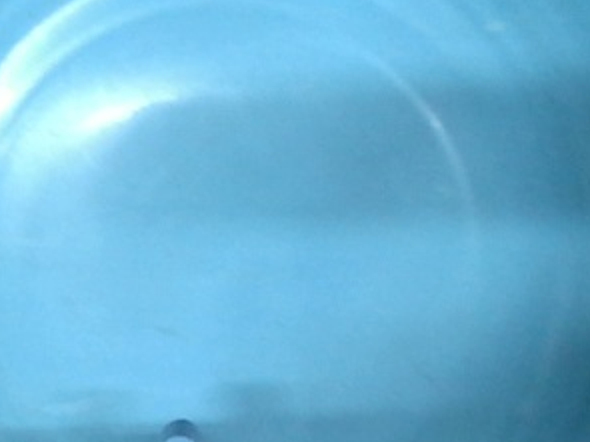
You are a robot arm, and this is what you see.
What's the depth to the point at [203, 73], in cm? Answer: About 17.1 centimeters from the camera.
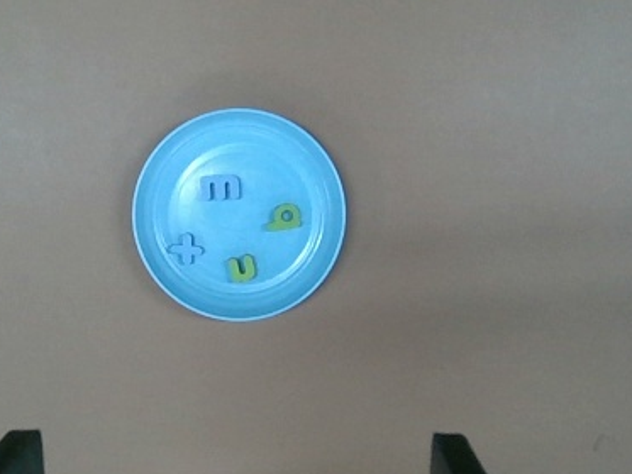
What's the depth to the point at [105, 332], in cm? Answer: About 63.1 centimeters from the camera.
